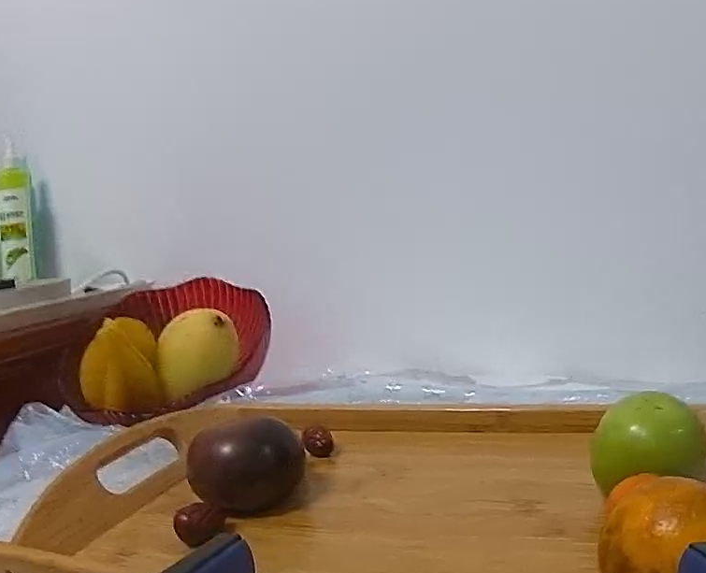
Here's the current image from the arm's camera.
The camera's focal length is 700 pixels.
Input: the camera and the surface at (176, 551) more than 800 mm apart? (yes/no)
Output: no
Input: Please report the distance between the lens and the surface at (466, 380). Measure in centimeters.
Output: Close to 75.0 cm.
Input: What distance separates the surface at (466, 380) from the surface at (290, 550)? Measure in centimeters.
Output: About 46.3 cm, straight-line.
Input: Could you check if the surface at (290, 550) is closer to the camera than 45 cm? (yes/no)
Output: yes
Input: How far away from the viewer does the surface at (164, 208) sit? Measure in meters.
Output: 0.907 m or so.
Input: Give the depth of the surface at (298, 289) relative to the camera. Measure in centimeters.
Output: Looks like 85.1 cm.
